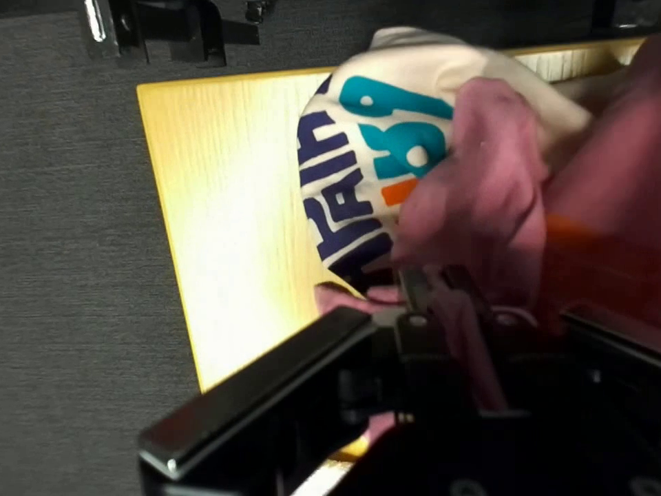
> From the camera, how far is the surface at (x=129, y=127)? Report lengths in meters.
Approximately 1.109 m.
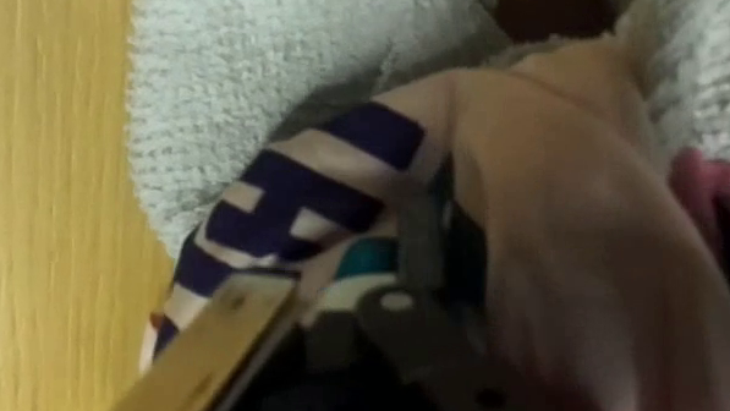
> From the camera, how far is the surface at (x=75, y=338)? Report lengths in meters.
Approximately 0.246 m.
